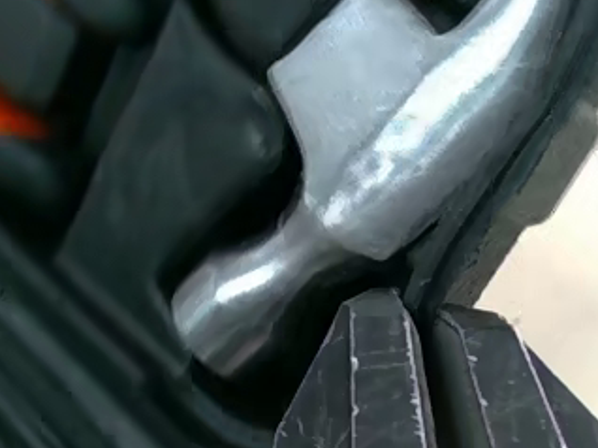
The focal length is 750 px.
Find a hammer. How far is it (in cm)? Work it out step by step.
Location: (392, 153)
Edges: (316, 27), (484, 186)
Size in the image = sqrt((484 - 316)^2 + (186 - 27)^2) = 231 px
True size ≈ 2.6 cm
Distance from the camera = focal length * true size / size in the image = 750 * 2.6 / 231 = 8.4 cm
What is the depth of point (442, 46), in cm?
8.0
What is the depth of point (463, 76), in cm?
7.9
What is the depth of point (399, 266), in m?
0.09
